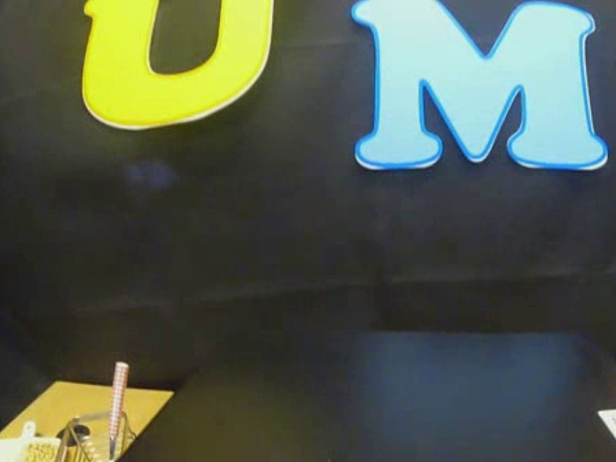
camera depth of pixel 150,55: 537 mm
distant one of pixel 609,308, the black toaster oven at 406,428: pixel 609,308
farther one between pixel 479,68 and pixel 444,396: pixel 479,68
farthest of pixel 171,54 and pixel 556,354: pixel 171,54
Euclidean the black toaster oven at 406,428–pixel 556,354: 156 mm
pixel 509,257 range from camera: 552 mm
